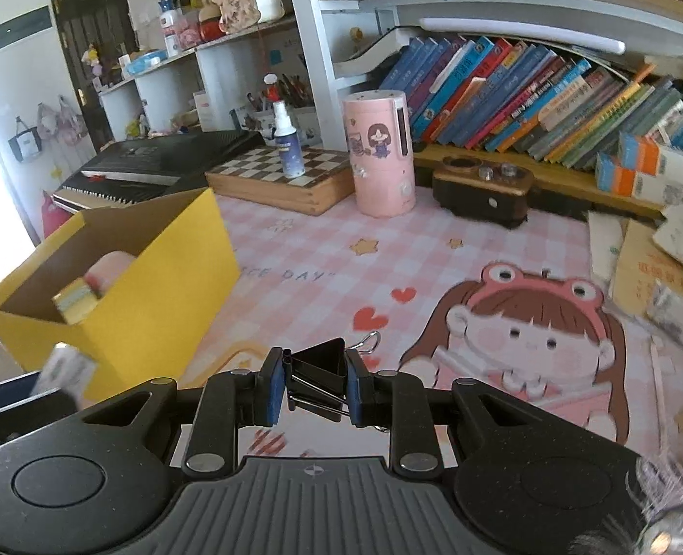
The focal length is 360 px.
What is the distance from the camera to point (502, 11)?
0.417m

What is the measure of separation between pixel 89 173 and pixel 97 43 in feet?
3.480

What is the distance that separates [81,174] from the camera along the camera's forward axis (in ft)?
3.510

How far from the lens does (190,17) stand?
0.678 metres

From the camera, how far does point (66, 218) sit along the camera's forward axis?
1.977 m

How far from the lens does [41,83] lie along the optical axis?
5.025ft

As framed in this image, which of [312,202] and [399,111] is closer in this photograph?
[399,111]

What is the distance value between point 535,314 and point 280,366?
279 millimetres

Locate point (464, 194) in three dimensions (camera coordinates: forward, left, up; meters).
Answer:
(0.435, -0.158, 0.104)

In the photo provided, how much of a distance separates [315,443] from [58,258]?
39.5cm

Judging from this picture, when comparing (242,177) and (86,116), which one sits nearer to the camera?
(242,177)

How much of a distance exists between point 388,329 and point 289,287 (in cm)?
12.4

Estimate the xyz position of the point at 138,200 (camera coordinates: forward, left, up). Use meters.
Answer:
(0.676, 0.430, 0.165)

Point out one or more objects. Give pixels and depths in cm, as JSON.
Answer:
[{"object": "spray bottle", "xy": [286, 142], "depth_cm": 48.7}, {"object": "chessboard box", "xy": [276, 181], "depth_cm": 52.4}, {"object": "worktop", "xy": [325, 259], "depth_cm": 42.5}, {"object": "black binder clip", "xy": [317, 375], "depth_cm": 12.1}, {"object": "pink cylinder", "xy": [377, 157], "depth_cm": 43.0}]

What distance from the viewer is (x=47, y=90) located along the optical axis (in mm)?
1591

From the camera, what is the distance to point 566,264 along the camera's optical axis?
13.83 inches

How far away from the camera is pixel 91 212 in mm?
401

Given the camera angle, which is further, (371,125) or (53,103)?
(53,103)
